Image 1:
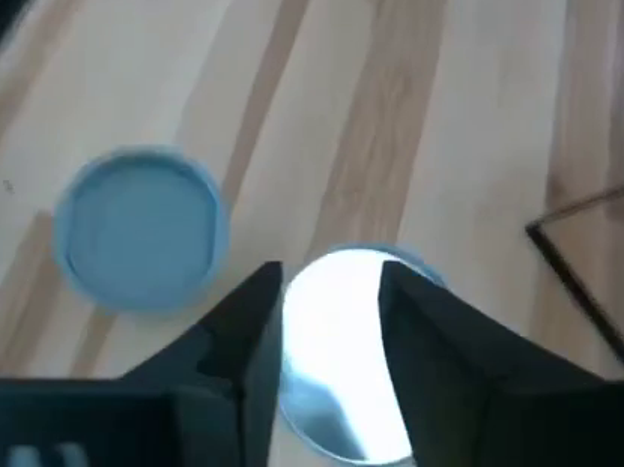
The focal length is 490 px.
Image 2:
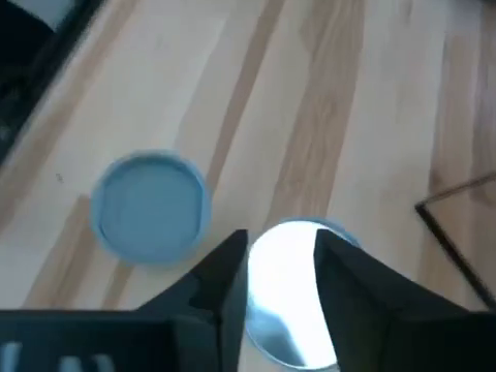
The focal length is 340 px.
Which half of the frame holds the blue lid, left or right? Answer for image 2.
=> left
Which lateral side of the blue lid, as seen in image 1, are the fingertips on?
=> right
